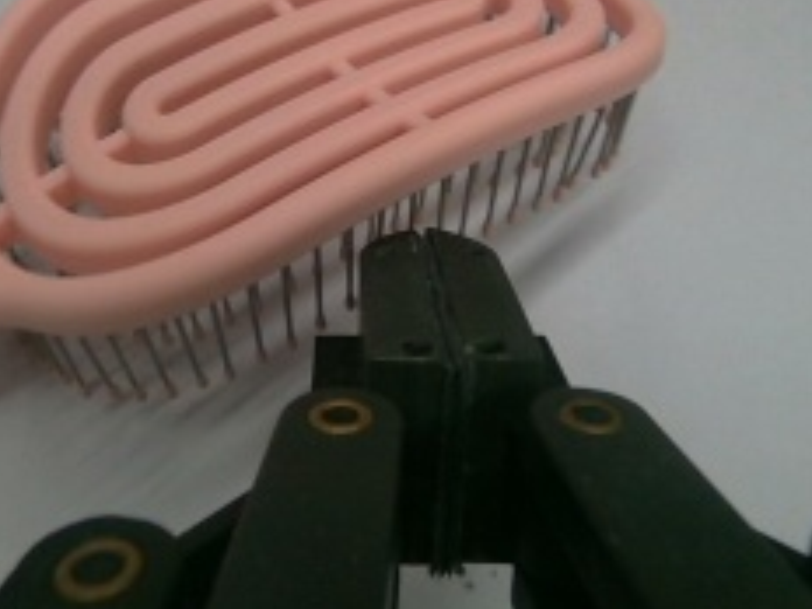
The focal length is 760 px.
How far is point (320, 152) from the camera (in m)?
0.09
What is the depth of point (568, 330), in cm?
13.4
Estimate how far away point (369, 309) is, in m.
0.09
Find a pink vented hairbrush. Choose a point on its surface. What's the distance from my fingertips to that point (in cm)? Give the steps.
Where the fingertips would meet: pixel (408, 302), depth ≈ 11.4 cm
Pink vented hairbrush: pixel (334, 47), depth ≈ 10.5 cm
Ahead = object depth - fingertip depth = 10.5 - 11.4 = -0.9 cm
Right of the fingertips ≈ -1.1 cm
Down from the fingertips ≈ -3.6 cm
Straight-line distance = sqrt(ahead^2 + right^2 + down^2) = sqrt((-0.9)^2 + (-1.1)^2 + (-3.6)^2) = 3.9 cm
